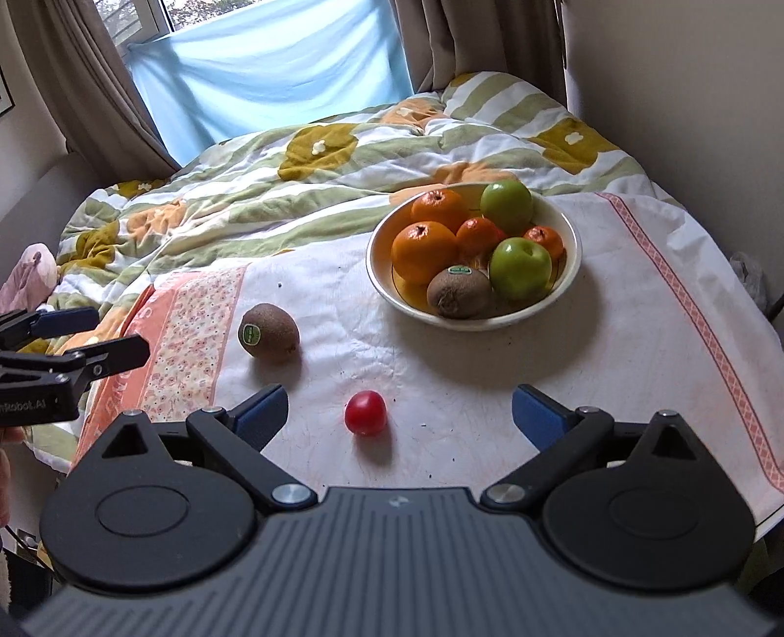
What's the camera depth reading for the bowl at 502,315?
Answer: Approx. 286 mm
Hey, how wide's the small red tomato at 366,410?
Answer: Approx. 30 mm
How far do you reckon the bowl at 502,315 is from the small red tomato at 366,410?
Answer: Approx. 130 mm
